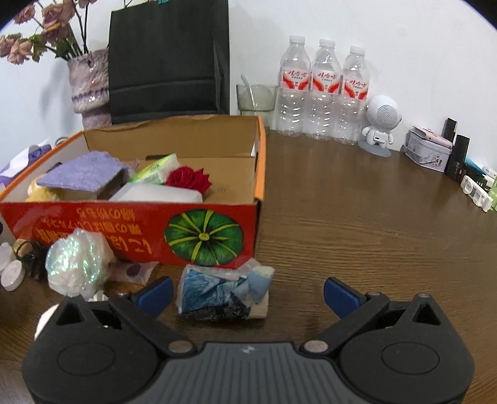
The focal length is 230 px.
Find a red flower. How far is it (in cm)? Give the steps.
Position in the image: (183, 177)
Opposite edges: (170, 173), (211, 183)
Apparent size = √((211 - 170)² + (183 - 173)²) = 42 px
Actual size ≈ 4.9 cm
Distance from the camera = focal length × actual size / apparent size = 230 × 4.9 / 42 = 26.8 cm
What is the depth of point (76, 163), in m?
0.236
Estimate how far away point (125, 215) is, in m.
0.153
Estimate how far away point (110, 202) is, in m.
0.145
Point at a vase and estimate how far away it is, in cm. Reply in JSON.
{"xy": [88, 70], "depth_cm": 34.0}
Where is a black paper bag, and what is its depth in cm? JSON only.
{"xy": [170, 51], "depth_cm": 32.8}
